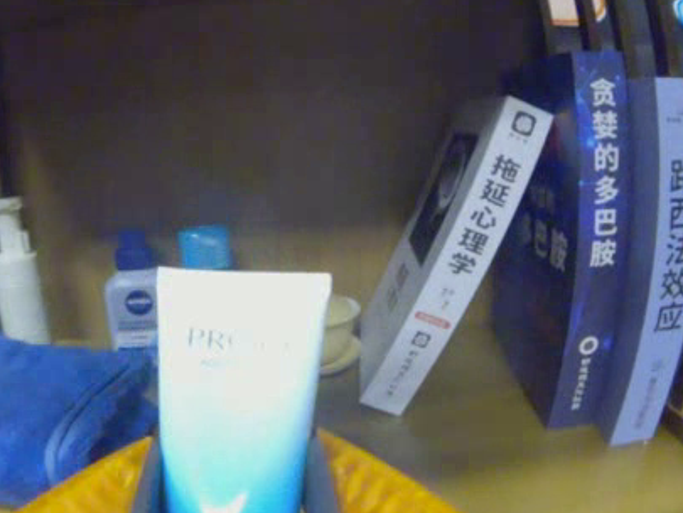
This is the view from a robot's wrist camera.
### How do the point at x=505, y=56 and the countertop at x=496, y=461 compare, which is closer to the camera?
The countertop at x=496, y=461.

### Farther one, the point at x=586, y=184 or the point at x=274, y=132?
The point at x=274, y=132.

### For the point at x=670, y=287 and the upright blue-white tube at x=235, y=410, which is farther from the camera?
The point at x=670, y=287.

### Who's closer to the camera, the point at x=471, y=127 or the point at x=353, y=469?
The point at x=353, y=469.

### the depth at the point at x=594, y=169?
Around 28.8 centimetres.

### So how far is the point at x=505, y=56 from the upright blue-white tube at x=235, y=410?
Around 47.0 centimetres.

